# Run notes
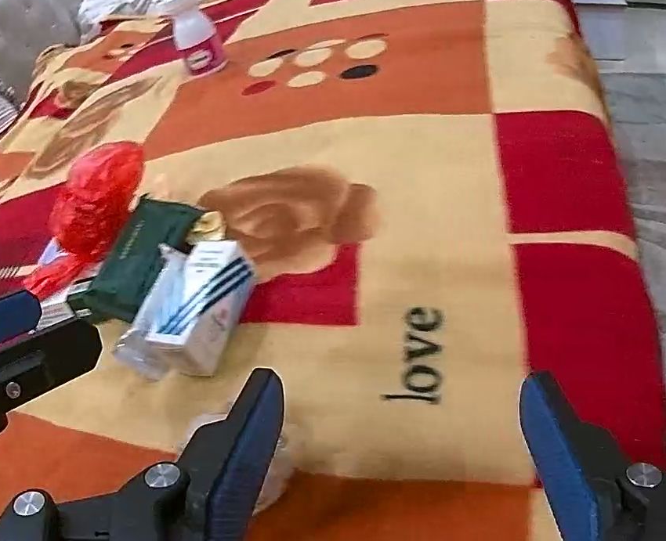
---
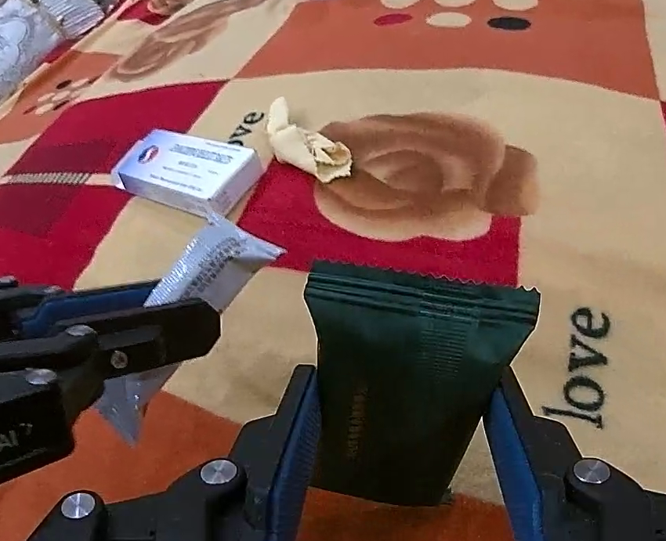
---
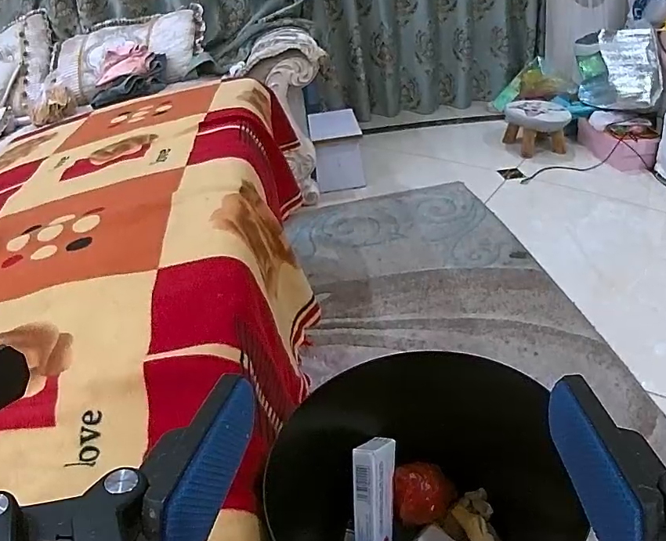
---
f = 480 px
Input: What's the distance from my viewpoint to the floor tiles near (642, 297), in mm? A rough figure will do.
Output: 997
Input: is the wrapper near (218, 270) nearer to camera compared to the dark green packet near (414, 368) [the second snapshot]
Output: Nope.
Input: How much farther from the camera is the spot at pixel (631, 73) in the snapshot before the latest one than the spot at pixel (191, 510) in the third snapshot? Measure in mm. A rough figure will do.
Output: 180
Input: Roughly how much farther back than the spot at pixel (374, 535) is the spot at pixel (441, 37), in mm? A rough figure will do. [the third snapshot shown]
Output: 1703
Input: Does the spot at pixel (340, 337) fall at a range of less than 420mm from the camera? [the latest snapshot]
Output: Nope.
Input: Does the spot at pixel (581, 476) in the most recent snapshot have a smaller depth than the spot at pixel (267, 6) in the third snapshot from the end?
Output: Yep.
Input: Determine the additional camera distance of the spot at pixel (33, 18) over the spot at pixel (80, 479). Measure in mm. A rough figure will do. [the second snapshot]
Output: 660
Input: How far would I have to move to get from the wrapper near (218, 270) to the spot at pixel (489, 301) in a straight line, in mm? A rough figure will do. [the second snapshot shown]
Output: 89
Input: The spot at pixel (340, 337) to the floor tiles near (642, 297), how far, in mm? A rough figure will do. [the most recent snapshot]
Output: 732
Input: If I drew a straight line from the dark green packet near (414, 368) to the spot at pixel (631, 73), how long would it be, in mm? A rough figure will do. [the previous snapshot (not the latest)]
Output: 288
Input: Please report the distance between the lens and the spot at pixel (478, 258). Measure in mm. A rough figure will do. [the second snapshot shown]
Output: 211
